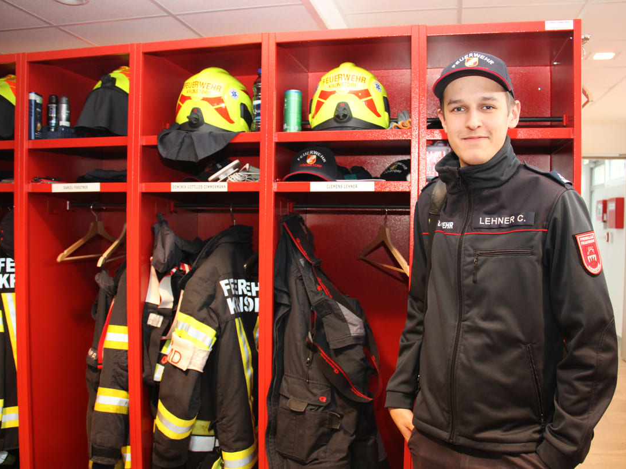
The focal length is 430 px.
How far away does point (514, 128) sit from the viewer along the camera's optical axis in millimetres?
1661

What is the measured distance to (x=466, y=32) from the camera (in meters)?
1.70

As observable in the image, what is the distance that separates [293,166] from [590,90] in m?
4.58

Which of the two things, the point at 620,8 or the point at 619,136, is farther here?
the point at 619,136

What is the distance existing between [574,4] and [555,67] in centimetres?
162

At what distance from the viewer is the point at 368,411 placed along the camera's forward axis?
189 cm

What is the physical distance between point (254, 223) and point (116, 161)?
3.30ft

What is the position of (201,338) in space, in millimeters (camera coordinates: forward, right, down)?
(1812, -465, 436)

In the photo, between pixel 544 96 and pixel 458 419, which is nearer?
pixel 458 419

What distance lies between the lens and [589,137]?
616 cm

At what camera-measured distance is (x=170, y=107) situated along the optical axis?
7.34 feet

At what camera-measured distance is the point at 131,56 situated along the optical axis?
200 centimetres

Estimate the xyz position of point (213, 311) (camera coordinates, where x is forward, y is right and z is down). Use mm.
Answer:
(1873, -426, 331)

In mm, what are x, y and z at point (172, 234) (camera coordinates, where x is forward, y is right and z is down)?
(2053, -659, 0)

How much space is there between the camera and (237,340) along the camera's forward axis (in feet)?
6.19

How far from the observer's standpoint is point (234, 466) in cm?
184

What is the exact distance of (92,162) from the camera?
268 cm

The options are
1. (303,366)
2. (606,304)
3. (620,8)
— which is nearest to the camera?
(606,304)

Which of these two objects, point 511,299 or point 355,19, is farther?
point 355,19

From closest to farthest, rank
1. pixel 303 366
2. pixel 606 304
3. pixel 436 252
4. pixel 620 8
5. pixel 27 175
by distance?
pixel 606 304, pixel 436 252, pixel 303 366, pixel 27 175, pixel 620 8

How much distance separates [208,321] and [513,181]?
1304 mm

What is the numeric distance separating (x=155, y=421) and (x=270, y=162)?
1.27 m

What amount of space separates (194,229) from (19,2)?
91.2 inches
